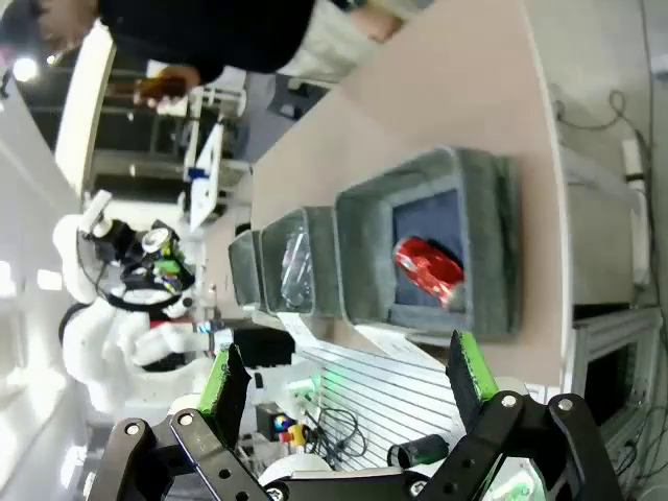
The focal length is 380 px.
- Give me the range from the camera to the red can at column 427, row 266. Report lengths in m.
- 0.502 metres.
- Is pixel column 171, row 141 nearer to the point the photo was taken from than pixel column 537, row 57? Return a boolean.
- False
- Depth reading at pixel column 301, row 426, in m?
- 1.224 metres.
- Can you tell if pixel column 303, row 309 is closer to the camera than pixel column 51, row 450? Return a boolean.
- True
